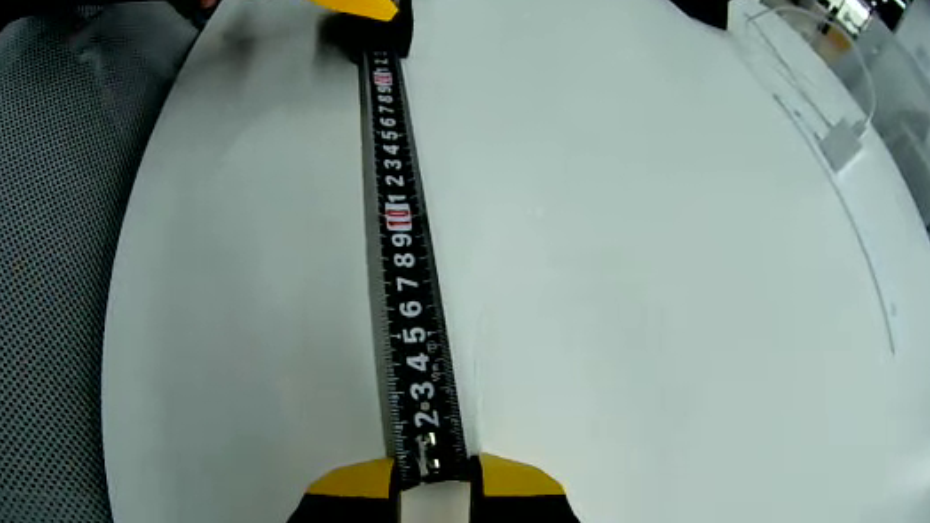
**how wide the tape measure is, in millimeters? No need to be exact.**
Roughly 25 millimetres.

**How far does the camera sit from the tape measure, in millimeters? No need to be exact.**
Roughly 128 millimetres.

